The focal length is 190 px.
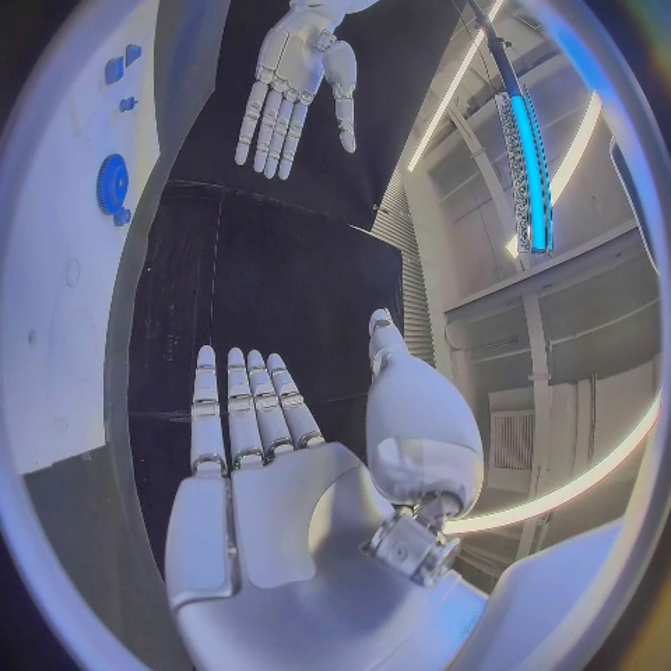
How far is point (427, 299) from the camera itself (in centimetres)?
146.1

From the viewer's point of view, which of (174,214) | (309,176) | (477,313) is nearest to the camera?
(174,214)

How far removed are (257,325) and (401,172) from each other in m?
2.038

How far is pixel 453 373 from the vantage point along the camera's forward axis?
1469 millimetres

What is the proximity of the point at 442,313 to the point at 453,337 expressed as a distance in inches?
8.19

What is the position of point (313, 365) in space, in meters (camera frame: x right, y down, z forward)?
(-0.067, 0.110, 0.837)

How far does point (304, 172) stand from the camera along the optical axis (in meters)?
0.790

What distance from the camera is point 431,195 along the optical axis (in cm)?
197.6

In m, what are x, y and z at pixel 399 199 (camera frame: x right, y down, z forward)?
(0.659, -1.021, 1.530)

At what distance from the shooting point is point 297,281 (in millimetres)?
843

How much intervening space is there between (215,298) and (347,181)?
2.681 ft

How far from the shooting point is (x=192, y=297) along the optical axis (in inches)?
23.97

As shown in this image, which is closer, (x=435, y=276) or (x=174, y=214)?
(x=174, y=214)

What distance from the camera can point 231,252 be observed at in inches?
27.73

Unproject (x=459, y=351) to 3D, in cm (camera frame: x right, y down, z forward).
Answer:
(125.1, 12.8, 155.9)

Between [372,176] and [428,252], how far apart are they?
0.990 meters

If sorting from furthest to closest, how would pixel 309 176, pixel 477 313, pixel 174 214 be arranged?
pixel 477 313 → pixel 309 176 → pixel 174 214

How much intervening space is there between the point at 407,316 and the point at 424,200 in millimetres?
1379

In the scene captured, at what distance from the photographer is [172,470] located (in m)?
0.453

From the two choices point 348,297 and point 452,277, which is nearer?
point 348,297

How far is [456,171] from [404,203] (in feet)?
4.021

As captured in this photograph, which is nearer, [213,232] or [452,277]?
[213,232]

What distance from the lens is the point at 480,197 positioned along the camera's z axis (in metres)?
1.630
